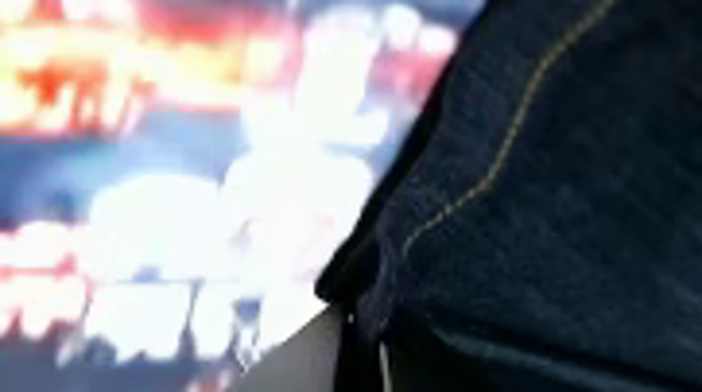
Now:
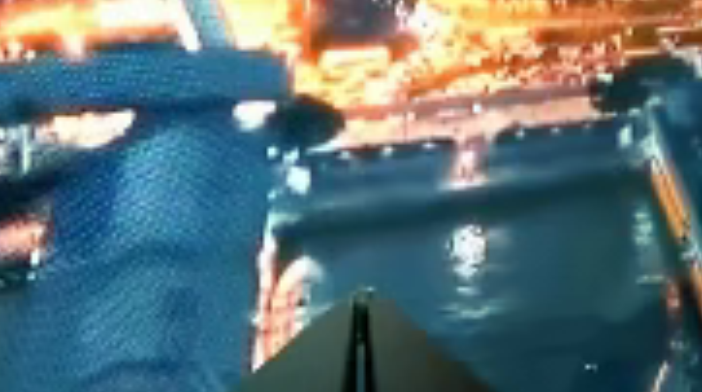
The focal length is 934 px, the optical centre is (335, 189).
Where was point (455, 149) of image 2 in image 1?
out of view
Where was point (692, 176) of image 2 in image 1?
out of view
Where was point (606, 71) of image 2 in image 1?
out of view
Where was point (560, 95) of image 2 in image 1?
out of view
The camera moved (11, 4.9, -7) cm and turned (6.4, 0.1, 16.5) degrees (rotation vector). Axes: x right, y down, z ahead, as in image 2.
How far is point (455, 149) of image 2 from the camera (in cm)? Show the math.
In image 1: out of view, so can't triangulate
Estimated depth ≈ 27.9 cm
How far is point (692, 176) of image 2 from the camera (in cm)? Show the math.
In image 1: out of view, so can't triangulate
Estimated depth ≈ 31.4 cm
